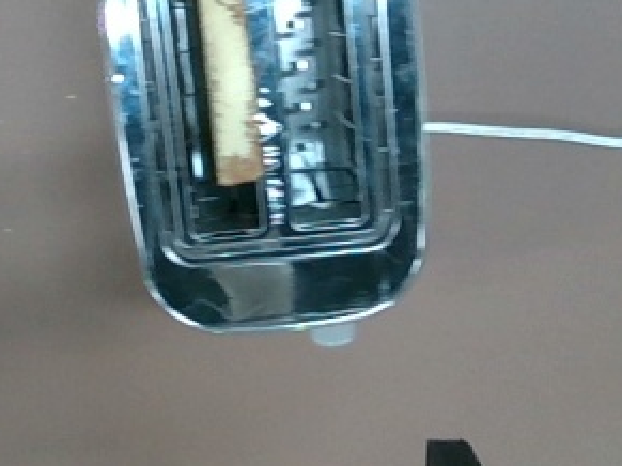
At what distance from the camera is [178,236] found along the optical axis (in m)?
0.423

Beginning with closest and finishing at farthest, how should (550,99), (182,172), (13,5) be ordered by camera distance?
(182,172) < (13,5) < (550,99)

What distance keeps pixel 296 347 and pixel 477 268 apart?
14.6cm

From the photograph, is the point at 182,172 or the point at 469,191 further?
the point at 469,191

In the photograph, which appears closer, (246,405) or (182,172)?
(182,172)

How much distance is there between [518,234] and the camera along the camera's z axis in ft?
2.029

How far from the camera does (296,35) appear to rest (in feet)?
1.424

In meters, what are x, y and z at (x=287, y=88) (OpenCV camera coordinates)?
(-0.013, -0.079, 0.446)

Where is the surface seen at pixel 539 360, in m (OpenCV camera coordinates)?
(0.169, 0.093, 0.645)

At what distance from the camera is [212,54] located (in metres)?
0.415

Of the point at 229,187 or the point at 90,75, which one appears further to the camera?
the point at 90,75

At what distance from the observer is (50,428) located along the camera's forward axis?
0.636 meters

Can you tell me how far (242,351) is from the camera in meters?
0.629

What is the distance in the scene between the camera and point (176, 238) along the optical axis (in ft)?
1.389

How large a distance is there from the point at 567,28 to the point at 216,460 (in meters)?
0.411

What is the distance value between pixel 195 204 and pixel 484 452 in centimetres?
35.2

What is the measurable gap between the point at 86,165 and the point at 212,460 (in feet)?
0.811

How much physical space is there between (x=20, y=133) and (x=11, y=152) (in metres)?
0.016

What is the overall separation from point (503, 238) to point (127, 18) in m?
0.340

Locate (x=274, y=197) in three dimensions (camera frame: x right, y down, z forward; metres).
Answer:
(-0.019, -0.019, 0.428)

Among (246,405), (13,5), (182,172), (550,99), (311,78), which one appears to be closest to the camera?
(182,172)

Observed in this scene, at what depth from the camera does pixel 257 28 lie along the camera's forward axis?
0.399 metres

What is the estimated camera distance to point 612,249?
626mm
